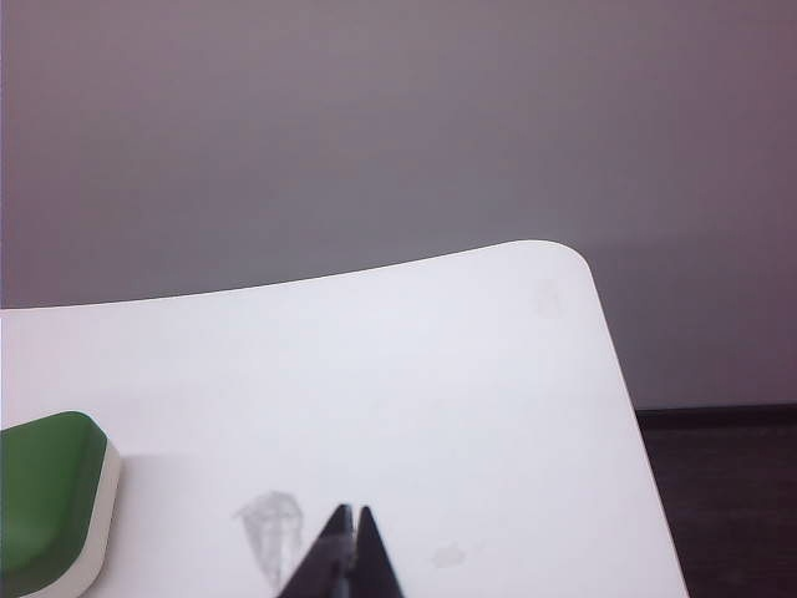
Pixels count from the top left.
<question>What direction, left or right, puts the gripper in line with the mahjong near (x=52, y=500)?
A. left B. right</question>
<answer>A.</answer>
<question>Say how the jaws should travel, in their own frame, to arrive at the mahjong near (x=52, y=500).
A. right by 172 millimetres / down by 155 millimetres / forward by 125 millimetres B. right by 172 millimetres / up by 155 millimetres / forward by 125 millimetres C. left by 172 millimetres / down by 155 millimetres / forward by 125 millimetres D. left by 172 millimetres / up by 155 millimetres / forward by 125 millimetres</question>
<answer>C.</answer>
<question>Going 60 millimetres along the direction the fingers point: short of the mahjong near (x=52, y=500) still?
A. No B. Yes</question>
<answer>B.</answer>
